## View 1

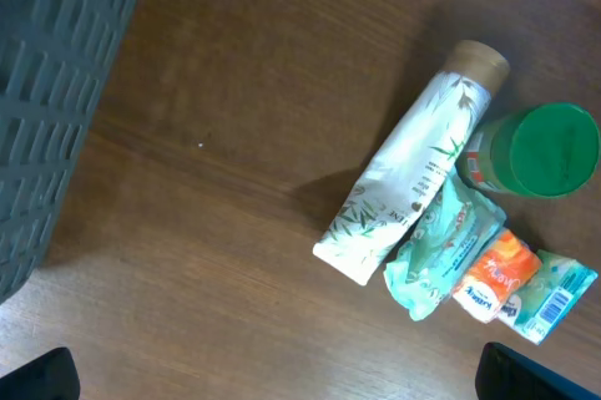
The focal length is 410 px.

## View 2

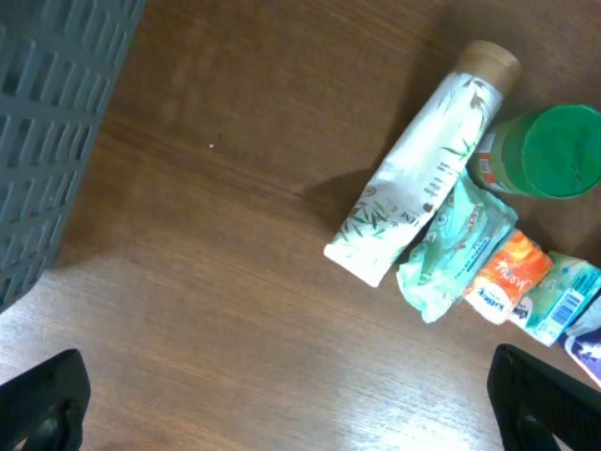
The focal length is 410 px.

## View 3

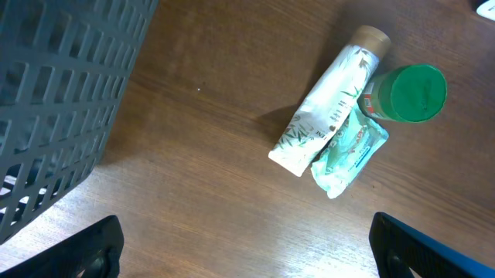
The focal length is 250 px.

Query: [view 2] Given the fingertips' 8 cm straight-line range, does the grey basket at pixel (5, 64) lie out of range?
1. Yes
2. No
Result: 1.
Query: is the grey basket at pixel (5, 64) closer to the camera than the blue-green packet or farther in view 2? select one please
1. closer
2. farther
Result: 1.
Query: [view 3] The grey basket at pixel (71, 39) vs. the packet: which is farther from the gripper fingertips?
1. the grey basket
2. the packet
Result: 2.
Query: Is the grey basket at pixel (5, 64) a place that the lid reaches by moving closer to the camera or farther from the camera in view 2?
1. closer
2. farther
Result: 1.
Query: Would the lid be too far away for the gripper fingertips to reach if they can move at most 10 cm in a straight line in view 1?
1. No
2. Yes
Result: 2.
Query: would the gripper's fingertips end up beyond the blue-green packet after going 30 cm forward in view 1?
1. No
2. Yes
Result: 2.
